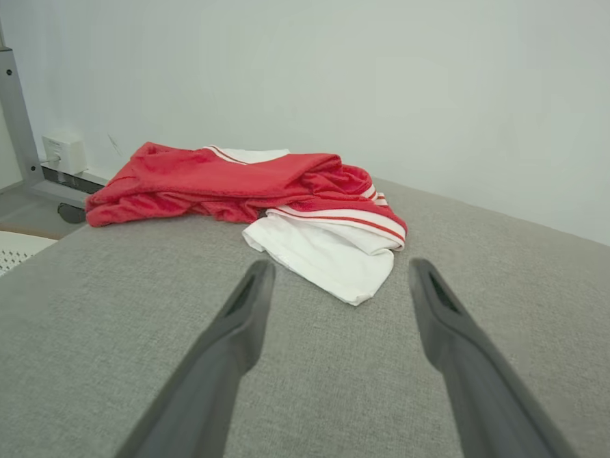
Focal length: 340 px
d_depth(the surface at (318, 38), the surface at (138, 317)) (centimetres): 38.5
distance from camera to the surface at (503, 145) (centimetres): 60.0
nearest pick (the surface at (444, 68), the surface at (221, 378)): surface at (221, 378)
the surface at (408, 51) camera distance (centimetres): 57.7
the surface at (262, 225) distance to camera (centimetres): 30.1
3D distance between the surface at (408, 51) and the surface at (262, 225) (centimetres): 47.4
